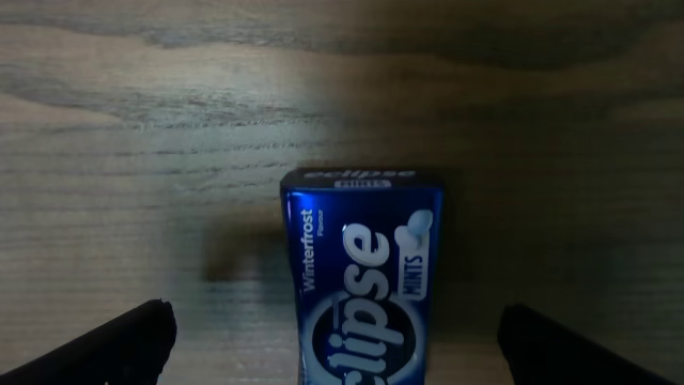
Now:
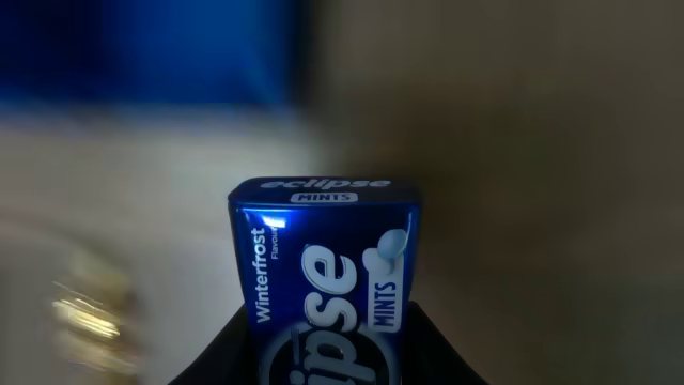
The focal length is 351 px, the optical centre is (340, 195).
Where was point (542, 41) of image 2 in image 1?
out of view
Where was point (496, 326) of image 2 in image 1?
[489, 249]
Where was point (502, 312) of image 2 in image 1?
[500, 227]
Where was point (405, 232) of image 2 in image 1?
on the gripper
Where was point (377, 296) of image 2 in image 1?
moved
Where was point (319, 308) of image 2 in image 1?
moved
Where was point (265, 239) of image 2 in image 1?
moved
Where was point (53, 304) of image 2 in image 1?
out of view
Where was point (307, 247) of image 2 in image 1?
moved
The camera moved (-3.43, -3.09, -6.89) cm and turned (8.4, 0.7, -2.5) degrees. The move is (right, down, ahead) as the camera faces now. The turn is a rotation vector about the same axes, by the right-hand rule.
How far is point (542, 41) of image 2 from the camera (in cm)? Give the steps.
Match in image 1: out of view, so can't triangulate
Depth by eye ≈ 15.6 cm
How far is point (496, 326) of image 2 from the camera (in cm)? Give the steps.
Match in image 1: (489, 249)
Lens distortion: small
Corrected for the turn = (489, 249) rotated by (-8.4, -0.7, 2.5) degrees = (485, 310)
Parallax in y = 310 − 326 = -16 px
Pixels from centre = 310 − 195 = 115 px
Depth = (focal length × move down − pixels from centre × move ahead) / parallax = (351 × (-3.09) − 115 × (-6.89)) / (-16) = (-1084.59 − (-792.35)) / (-16) = -292.24 / (-16) = 18.3 cm
